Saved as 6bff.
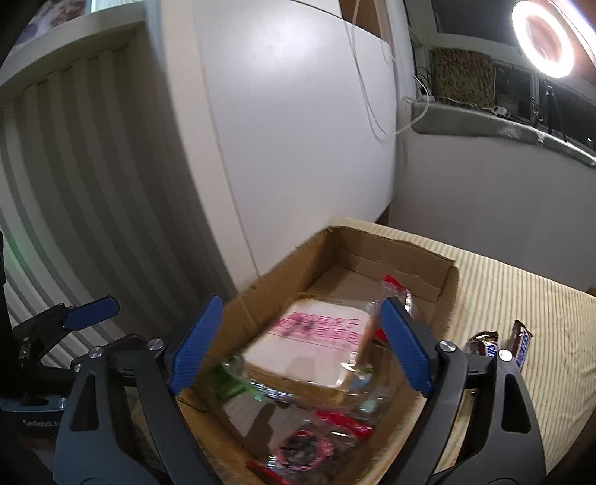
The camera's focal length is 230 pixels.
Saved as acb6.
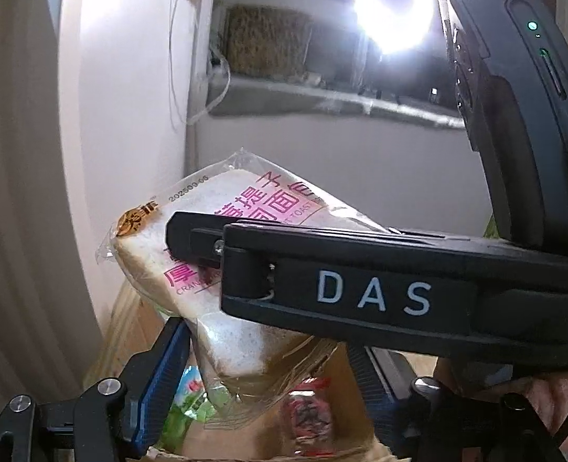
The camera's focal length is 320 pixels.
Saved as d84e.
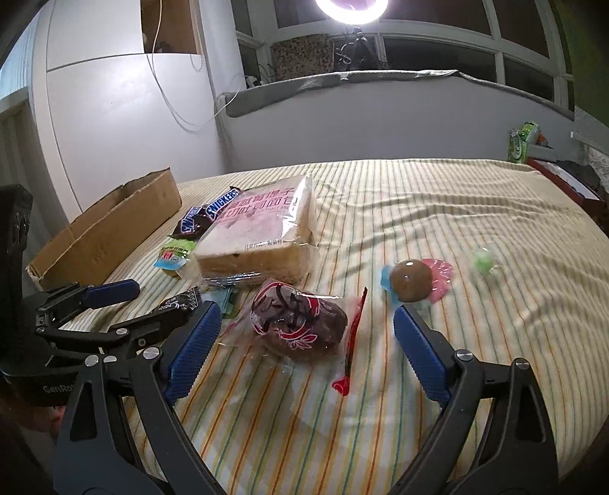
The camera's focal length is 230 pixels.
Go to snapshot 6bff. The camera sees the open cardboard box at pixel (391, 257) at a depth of 24.6 centimeters.
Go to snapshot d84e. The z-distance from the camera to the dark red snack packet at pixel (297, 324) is 9.3 centimeters.
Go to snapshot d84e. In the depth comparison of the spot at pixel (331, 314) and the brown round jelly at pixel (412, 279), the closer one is the spot at pixel (331, 314).
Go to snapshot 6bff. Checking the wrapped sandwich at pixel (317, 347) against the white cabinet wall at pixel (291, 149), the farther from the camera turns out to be the white cabinet wall.
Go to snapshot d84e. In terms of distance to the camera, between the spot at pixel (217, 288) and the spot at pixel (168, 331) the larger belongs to the spot at pixel (217, 288).
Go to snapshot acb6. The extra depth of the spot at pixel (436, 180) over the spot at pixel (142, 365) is 88.0 centimeters.
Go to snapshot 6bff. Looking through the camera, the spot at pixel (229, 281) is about 27.0 centimeters away.
